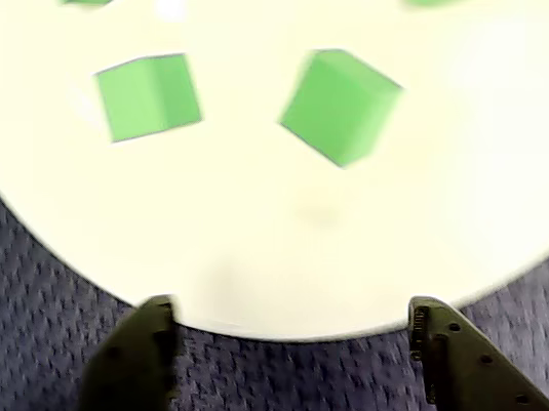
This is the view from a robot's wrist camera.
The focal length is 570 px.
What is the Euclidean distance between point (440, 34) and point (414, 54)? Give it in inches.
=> 0.4
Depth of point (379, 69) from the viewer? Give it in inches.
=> 6.4
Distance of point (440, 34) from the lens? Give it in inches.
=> 6.0
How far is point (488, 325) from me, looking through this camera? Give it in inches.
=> 6.2
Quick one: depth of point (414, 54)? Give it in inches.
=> 6.2
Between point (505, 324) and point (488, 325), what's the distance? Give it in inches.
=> 0.2
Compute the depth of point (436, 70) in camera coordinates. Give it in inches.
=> 6.1
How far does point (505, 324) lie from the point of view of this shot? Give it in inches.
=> 6.1
